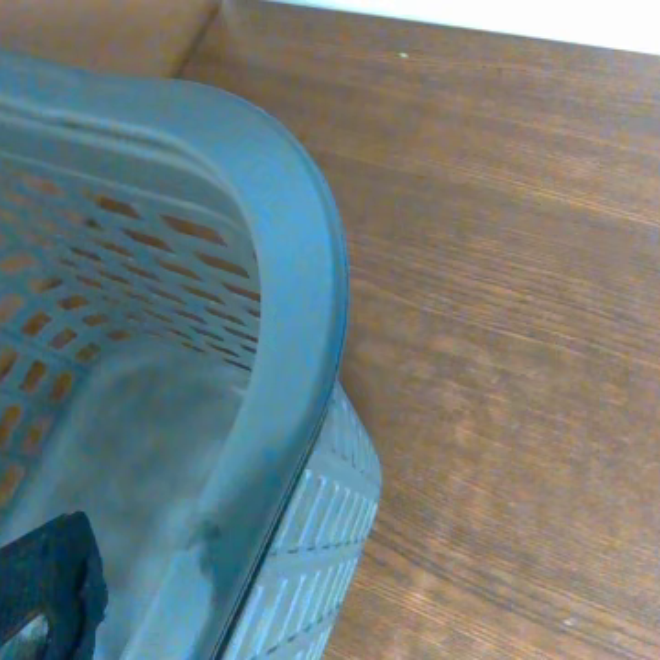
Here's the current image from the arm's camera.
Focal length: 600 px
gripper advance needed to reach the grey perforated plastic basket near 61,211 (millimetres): 166
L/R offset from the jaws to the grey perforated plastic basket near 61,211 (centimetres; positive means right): -14
